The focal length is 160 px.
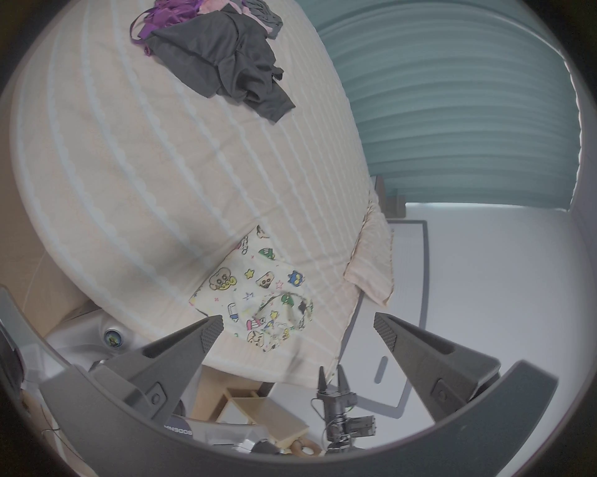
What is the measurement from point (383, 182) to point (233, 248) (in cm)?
175.0

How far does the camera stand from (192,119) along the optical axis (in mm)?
222

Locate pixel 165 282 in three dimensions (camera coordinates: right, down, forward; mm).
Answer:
(-216, 70, 212)

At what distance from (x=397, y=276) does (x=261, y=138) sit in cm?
116.5

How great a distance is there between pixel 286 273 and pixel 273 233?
0.341 feet

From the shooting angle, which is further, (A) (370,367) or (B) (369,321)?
(B) (369,321)

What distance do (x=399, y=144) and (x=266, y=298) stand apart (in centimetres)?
157.6

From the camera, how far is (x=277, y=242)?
41.6 centimetres

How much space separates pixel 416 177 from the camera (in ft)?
4.318

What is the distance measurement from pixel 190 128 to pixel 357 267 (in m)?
0.860

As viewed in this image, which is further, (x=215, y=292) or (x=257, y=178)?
(x=257, y=178)

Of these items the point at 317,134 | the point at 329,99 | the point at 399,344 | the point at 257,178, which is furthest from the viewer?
the point at 329,99

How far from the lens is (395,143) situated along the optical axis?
115.9cm

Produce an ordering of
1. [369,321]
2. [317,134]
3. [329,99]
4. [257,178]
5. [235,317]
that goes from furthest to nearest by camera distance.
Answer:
[369,321], [329,99], [317,134], [257,178], [235,317]

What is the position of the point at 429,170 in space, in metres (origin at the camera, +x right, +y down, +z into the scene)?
(1.243, -0.641, 1.182)

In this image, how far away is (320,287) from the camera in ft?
1.976

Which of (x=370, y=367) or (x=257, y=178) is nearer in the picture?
(x=257, y=178)

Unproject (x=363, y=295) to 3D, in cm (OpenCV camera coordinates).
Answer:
(45.0, 39.3, 103.3)

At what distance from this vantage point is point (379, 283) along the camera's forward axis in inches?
34.53

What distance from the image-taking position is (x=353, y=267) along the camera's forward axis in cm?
81.4

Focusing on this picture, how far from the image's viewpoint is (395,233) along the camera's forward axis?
1.292 metres

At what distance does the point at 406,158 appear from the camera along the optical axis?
3.984 feet

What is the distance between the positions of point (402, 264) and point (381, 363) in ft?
2.303
